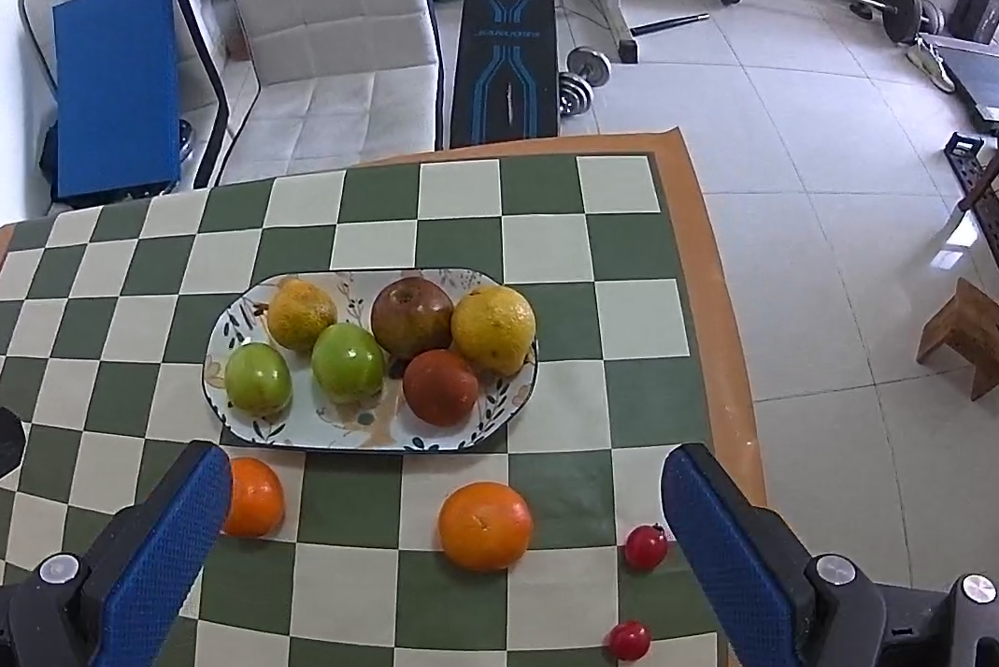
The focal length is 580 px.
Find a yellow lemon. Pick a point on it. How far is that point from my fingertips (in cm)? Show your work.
Where the fingertips would meet: at (448, 447), depth ≈ 12.9 cm
Yellow lemon: at (492, 317), depth ≈ 40.0 cm
Ahead = object depth - fingertip depth = 40.0 - 12.9 = 27.1 cm
Right of the fingertips ≈ 3.3 cm
Down from the fingertips ≈ -1.6 cm
Total distance = √(ahead² + right² + down²) = √(27.1² + 3.3² + (-1.6)²) = 27.3 cm
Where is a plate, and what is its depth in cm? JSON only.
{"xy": [316, 423], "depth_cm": 43.9}
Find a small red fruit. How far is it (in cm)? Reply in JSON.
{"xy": [648, 542], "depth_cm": 35.3}
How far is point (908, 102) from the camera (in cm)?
156.6
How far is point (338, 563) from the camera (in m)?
0.39
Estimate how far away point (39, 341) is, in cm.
52.2
